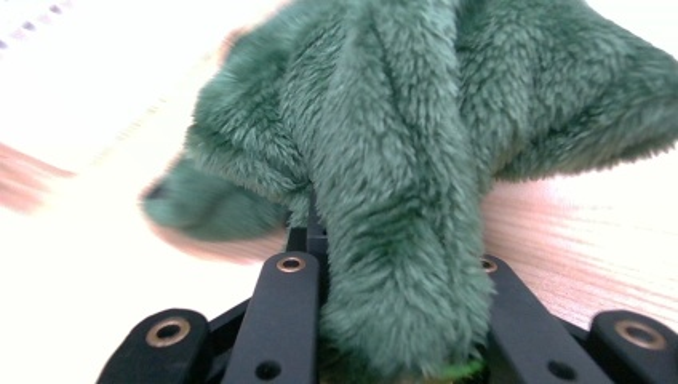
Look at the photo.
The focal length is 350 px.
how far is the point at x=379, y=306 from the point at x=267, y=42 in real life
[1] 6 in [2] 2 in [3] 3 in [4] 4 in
[3]
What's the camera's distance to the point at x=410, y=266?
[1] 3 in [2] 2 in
[1]
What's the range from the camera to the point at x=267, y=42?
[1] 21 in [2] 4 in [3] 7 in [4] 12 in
[2]
